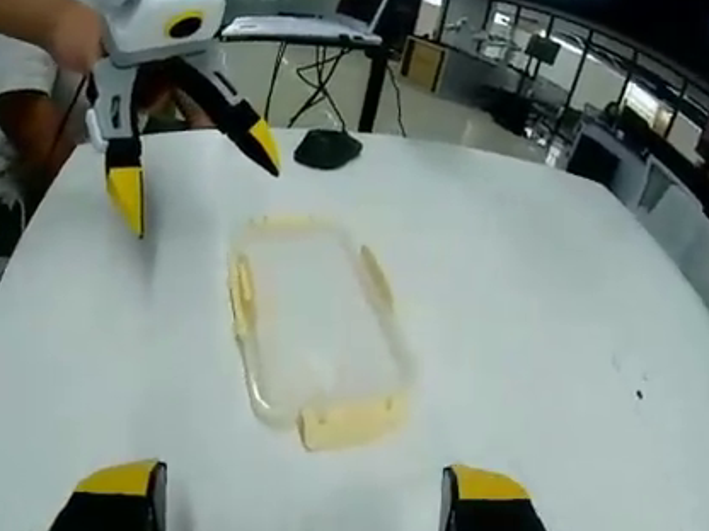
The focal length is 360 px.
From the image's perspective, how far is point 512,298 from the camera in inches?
12.92

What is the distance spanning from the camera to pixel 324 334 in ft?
0.801

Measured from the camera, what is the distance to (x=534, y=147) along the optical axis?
3.887 m

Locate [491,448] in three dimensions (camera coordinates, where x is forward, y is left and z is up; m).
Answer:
(0.207, -0.097, -0.119)

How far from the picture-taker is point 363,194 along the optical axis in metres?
0.399

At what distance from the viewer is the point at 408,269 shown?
319 mm

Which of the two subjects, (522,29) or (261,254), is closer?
(261,254)

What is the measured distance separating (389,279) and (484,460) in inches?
6.45

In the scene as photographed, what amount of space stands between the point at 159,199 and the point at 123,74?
0.154 metres

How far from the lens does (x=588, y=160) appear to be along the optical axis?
3.268 m

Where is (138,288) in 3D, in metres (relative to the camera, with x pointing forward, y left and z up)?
(0.233, 0.160, -0.015)

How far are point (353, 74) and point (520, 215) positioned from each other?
13.077 feet

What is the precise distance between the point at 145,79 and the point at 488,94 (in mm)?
5091

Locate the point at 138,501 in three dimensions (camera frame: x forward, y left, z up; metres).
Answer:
(0.065, 0.054, -0.061)

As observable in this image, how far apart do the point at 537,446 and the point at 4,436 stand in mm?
361

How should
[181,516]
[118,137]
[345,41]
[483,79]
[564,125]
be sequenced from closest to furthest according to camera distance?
[181,516] → [118,137] → [345,41] → [564,125] → [483,79]

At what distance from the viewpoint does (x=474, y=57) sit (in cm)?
399.3

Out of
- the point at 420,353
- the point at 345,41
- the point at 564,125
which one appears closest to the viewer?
the point at 420,353

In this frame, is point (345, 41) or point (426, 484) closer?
point (426, 484)

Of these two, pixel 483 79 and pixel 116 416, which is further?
pixel 483 79

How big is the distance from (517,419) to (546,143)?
478.2 cm

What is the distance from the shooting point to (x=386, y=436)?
199 millimetres

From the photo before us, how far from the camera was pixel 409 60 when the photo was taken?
14.801ft
